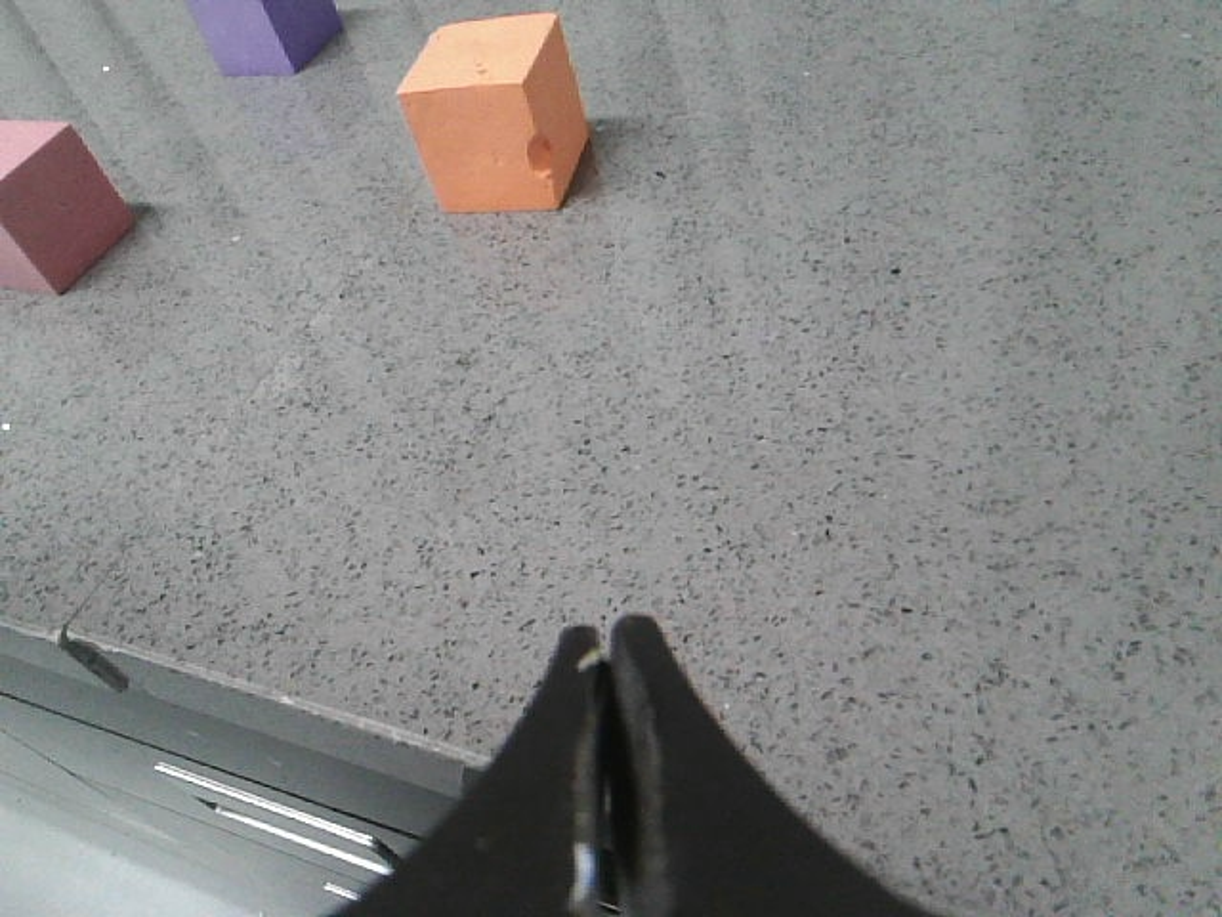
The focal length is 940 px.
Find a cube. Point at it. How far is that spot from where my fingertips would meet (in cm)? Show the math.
Where the fingertips would meet: pixel (629, 694), depth ≈ 11.7 cm
Cube: pixel (489, 100), depth ≈ 39.2 cm
Ahead = object depth - fingertip depth = 39.2 - 11.7 = 27.5 cm
Right of the fingertips ≈ -5.1 cm
Down from the fingertips ≈ -17.2 cm
Distance = √(ahead² + right² + down²) = √(27.5² + (-5.1)² + (-17.2)²) = 32.8 cm
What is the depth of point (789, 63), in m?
0.470
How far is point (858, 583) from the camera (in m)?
0.270
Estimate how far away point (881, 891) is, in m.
0.063
